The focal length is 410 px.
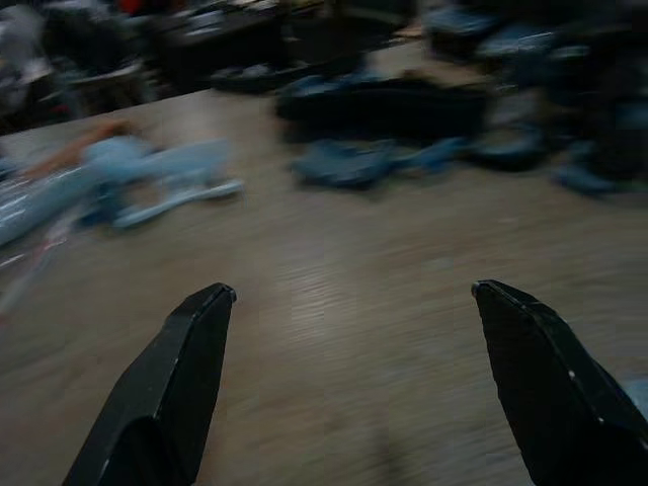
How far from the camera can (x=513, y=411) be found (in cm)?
8.6

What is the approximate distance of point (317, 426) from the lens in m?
0.181

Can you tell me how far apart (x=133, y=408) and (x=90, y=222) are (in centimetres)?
37.0

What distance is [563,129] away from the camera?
0.318 m

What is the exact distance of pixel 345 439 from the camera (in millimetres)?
174

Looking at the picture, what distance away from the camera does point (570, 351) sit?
0.074 meters

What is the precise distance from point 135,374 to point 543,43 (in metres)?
0.367

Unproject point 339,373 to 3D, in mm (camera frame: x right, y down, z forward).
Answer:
(6, 64, 201)

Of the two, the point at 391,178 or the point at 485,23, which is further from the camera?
the point at 485,23

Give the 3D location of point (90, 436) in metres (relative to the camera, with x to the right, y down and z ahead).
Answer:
(-0.035, 0.029, 0.060)

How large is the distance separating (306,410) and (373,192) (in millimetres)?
189

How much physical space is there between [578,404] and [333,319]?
0.170 m

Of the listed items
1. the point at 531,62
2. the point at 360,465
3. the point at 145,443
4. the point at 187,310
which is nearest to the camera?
the point at 145,443

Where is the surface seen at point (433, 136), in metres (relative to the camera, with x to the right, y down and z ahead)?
(0.090, -0.089, 0.347)

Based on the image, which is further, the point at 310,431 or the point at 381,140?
the point at 381,140

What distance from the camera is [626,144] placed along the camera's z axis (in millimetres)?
266

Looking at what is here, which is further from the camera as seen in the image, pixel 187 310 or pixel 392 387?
pixel 392 387

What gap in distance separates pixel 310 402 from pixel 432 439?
5.7 centimetres

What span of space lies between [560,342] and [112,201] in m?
0.393

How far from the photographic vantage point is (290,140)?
0.428 m

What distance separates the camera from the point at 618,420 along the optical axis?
0.204ft

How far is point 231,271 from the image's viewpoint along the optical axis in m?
0.286

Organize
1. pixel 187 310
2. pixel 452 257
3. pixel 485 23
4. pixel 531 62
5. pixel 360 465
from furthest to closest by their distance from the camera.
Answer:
pixel 485 23
pixel 531 62
pixel 452 257
pixel 360 465
pixel 187 310
